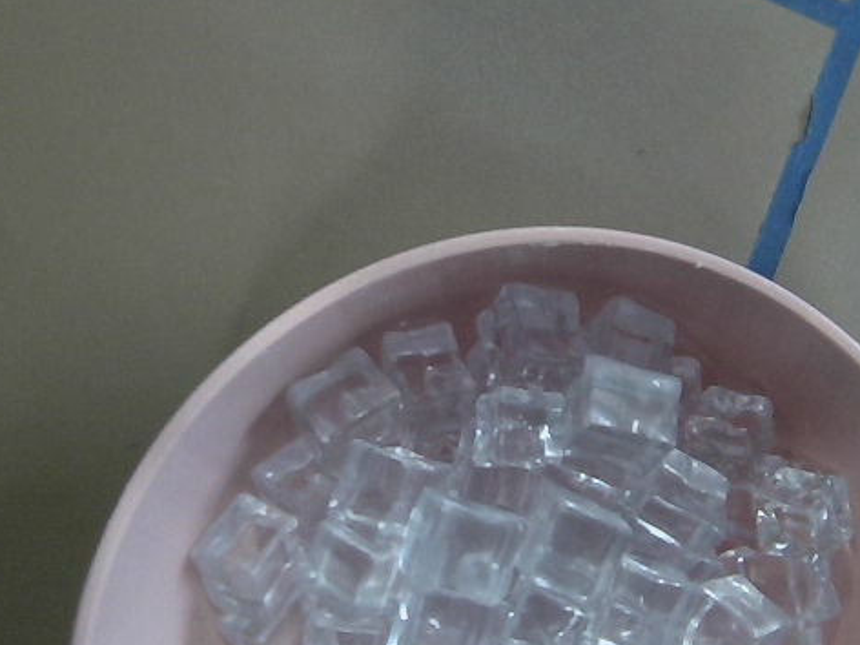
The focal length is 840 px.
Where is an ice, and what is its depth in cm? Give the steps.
Pixel: (460, 543)
Edge pixels: (407, 535), (515, 562)
Size in the image = √((515 - 407)² + (562 - 535)²) = 111 px
True size ≈ 2.9 cm
Distance = focal length · true size / size in the image = 840 · 2.9 / 111 = 21.9 cm
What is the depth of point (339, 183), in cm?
27.1
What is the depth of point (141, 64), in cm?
26.4
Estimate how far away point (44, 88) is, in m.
0.26
